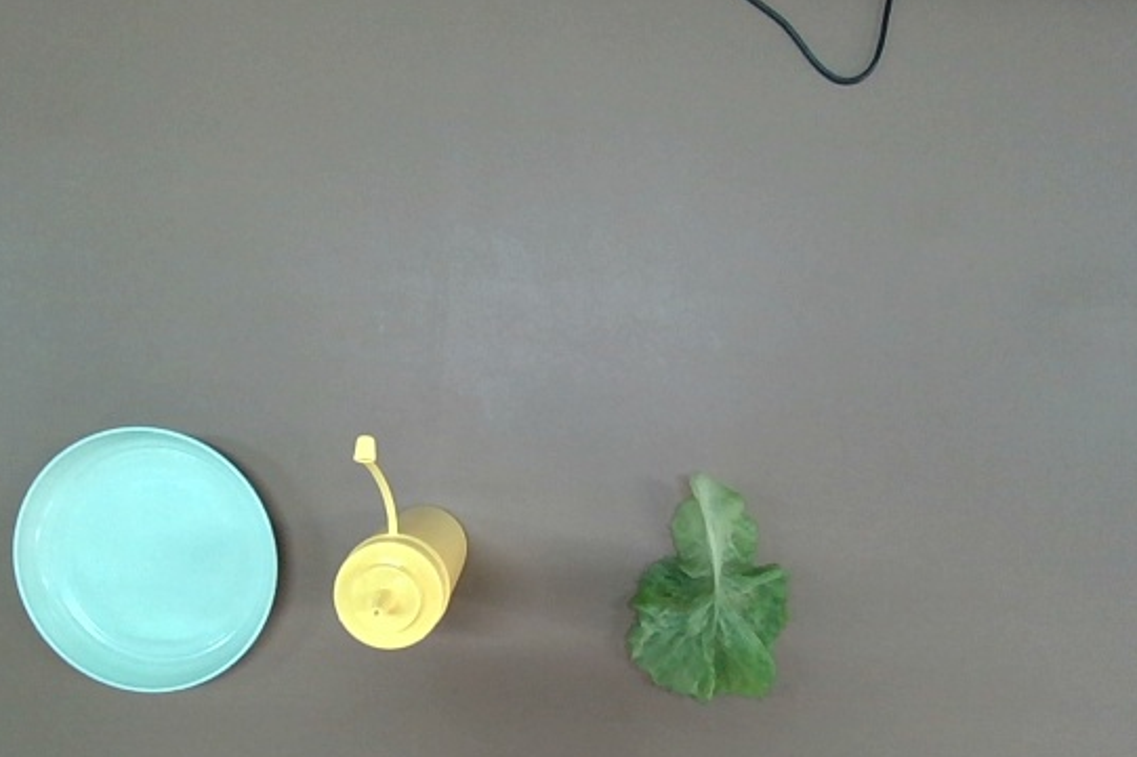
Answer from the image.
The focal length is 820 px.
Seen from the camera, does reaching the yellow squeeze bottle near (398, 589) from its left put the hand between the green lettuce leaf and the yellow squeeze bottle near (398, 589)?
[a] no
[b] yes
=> [a]
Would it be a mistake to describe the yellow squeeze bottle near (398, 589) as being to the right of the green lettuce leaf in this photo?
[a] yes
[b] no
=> [a]
